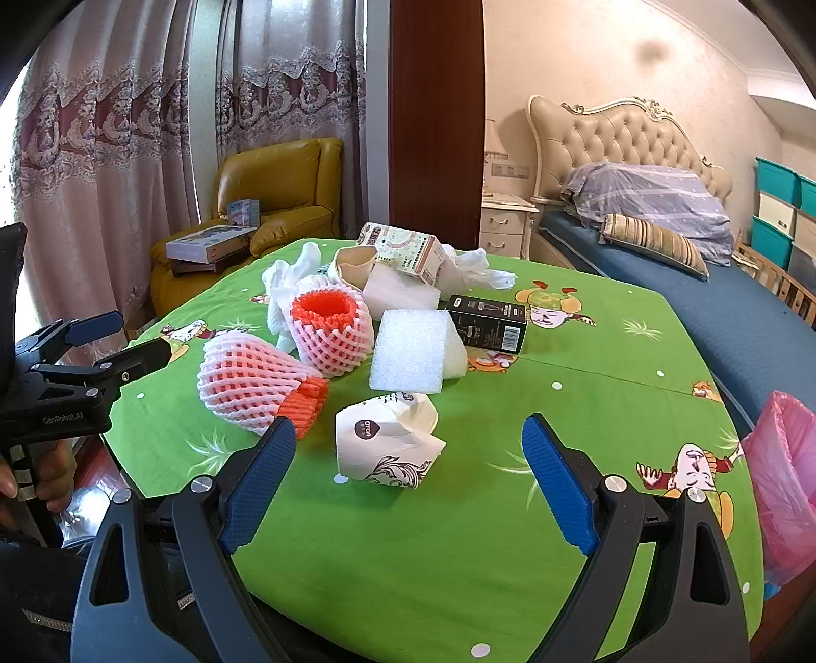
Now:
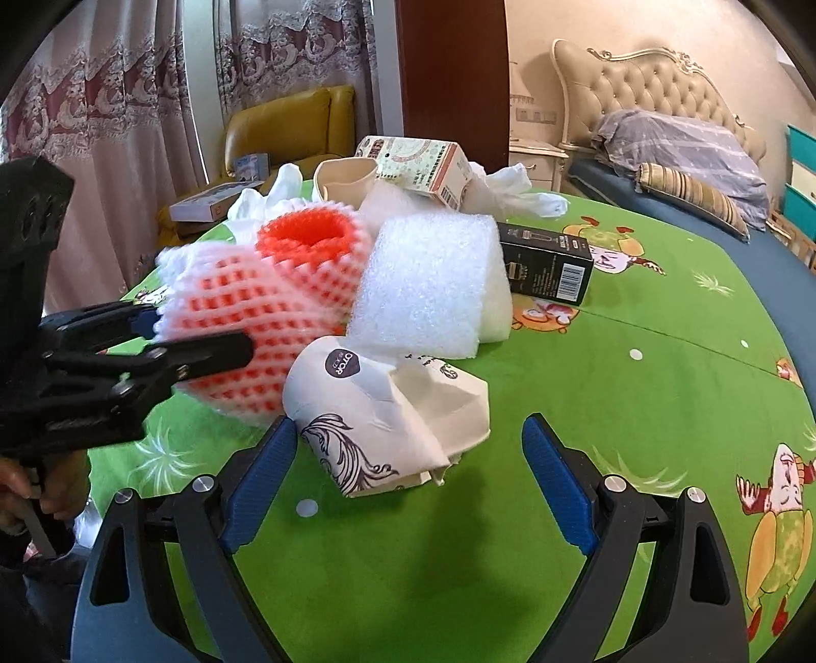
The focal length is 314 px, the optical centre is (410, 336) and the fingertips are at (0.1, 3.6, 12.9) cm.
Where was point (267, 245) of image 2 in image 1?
[297, 312]
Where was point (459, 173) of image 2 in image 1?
[436, 257]
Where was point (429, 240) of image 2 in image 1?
[411, 327]
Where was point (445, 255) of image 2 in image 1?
[421, 336]
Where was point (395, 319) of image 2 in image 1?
[396, 375]
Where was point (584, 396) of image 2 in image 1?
[515, 413]
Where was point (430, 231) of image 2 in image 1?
[411, 321]
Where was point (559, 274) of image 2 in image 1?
[502, 333]
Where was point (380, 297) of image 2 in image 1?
[386, 362]
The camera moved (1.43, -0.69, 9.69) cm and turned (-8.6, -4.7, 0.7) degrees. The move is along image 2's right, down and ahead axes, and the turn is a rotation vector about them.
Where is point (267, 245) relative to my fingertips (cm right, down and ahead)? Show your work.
Match in image 1: (297, 312)
Lens distortion: too large to triangulate
Depth ≈ 15.5 cm
Right of the camera ≈ -7.9 cm
Down from the camera ≈ -5.1 cm
Offset = (right, down, depth) − fingertips = (-7.9, -5.1, 15.5) − (0.1, 3.6, 12.9) = (-8.0, -8.7, 2.6) cm
Would closing now pinch that exact spot? no
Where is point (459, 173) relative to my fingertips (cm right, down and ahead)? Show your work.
Match in image 1: (436, 257)
Lens distortion: too large to triangulate
Depth ≈ 22.8 cm
Right of the camera ≈ 4.0 cm
Down from the camera ≈ -13.2 cm
Offset = (right, down, depth) − fingertips = (4.0, -13.2, 22.8) − (0.1, 3.6, 12.9) = (3.9, -16.8, 9.9) cm
Would closing now pinch that exact spot? no
